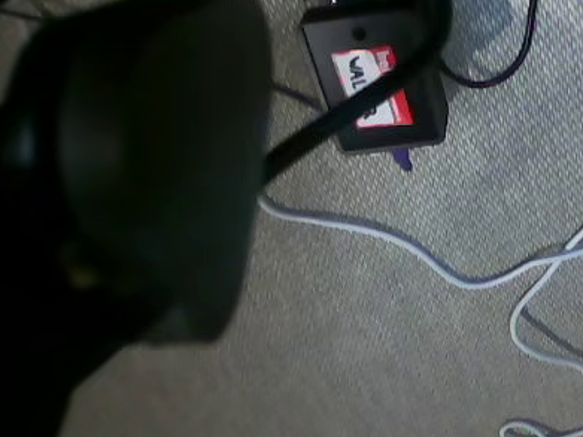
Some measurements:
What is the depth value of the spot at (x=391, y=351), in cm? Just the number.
94.4

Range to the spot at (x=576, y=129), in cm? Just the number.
72.5

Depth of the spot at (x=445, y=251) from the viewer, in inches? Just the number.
33.6

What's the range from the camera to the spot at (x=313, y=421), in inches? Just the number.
41.1

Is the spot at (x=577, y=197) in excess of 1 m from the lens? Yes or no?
no

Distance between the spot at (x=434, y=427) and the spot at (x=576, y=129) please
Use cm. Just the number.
45.6

